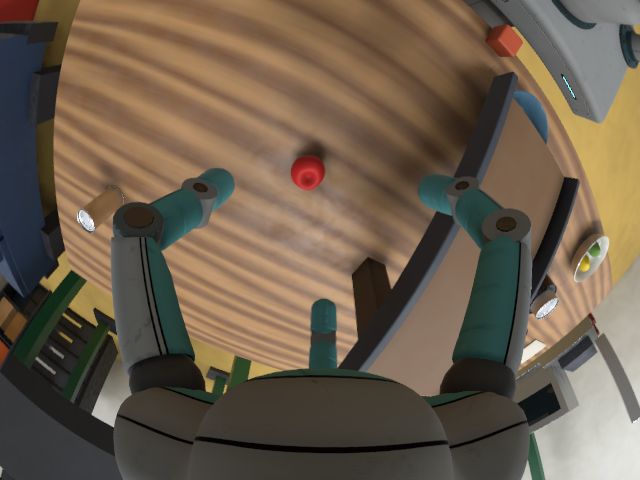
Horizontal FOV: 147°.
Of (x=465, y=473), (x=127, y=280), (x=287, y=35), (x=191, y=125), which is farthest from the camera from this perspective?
(x=191, y=125)

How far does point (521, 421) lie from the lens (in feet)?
0.105

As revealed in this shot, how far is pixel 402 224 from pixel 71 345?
405.1 centimetres

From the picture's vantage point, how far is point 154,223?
0.267ft

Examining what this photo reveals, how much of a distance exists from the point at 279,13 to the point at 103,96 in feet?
0.998

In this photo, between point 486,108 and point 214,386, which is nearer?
point 486,108

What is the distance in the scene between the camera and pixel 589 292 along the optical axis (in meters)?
0.507

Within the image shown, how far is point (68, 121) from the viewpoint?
0.256 metres

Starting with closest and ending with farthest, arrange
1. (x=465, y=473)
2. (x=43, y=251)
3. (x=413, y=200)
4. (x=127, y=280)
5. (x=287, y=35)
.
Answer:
(x=465, y=473) < (x=127, y=280) < (x=287, y=35) < (x=413, y=200) < (x=43, y=251)

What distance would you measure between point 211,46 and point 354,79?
189 millimetres

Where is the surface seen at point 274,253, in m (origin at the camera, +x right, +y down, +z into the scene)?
(-0.077, 0.023, 0.417)

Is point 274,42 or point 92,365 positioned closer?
point 274,42

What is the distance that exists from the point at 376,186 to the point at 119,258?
326 millimetres

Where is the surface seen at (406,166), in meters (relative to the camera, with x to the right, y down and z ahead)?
(0.120, -0.102, 0.324)

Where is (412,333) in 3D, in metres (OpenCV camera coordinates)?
(0.094, 0.095, 0.229)

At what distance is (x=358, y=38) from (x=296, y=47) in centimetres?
7.5

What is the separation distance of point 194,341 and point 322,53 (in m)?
2.680

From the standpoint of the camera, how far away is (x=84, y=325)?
2.247m

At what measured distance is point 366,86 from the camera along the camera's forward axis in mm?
264

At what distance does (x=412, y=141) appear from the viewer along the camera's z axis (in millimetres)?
302

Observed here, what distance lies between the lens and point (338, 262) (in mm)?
425

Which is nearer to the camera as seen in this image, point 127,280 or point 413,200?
point 127,280

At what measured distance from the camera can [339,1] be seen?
19.9 cm
